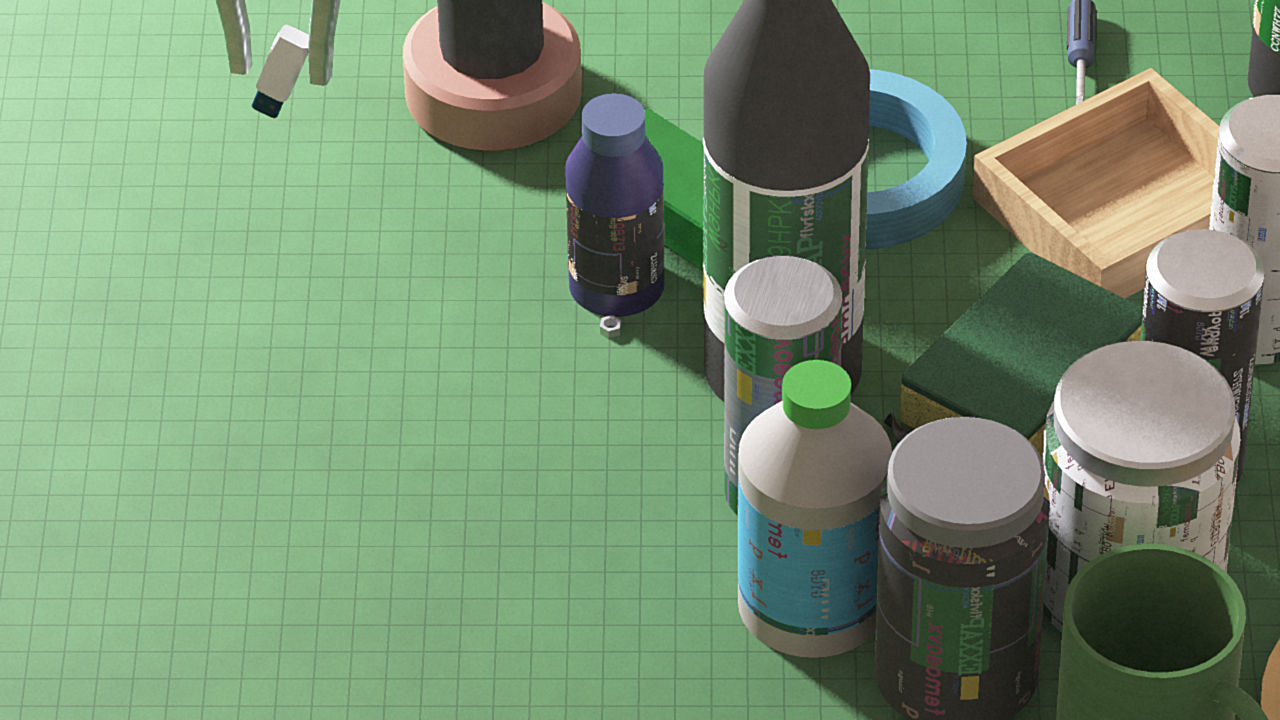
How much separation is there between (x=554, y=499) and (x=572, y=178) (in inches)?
6.18

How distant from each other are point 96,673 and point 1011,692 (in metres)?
0.414

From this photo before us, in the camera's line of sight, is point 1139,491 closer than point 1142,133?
Yes

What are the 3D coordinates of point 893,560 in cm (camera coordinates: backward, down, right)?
(-218.9, 8.7, 11.0)

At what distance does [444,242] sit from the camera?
247.9cm

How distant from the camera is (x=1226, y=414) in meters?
2.212

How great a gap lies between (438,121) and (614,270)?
0.505ft

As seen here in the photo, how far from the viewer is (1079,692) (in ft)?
7.116

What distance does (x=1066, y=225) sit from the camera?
244.2cm

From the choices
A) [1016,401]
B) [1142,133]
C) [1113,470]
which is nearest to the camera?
[1113,470]

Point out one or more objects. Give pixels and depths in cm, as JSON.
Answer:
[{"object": "jar", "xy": [1137, 459], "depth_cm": 219.3}]

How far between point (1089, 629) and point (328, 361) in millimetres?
423

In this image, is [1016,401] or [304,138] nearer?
[1016,401]

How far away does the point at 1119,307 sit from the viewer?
2397mm

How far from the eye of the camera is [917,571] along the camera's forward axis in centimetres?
217.8

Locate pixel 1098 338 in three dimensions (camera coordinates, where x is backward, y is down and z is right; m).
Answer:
(-2.382, -0.010, 0.217)

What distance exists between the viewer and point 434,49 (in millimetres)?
2528

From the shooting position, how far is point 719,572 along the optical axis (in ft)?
7.614
